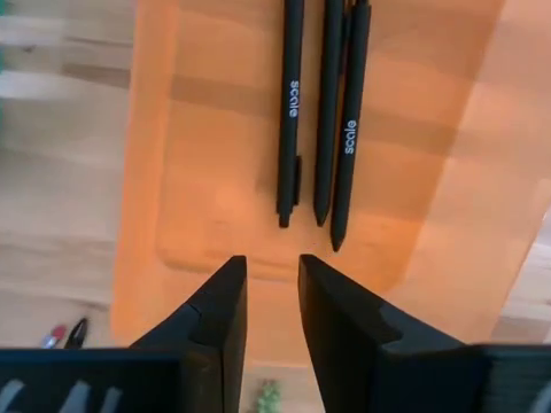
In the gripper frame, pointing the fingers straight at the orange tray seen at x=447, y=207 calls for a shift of 4.8 inches to the right and 1.1 inches down.
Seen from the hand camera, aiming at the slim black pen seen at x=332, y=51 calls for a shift up.
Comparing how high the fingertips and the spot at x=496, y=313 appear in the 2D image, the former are higher.
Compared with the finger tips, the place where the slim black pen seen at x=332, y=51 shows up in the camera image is higher.
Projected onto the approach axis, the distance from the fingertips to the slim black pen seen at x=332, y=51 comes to 4.5 inches.
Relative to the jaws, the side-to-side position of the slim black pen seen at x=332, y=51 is 1.4 inches to the right.
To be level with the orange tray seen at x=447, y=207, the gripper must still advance 5.1 inches.
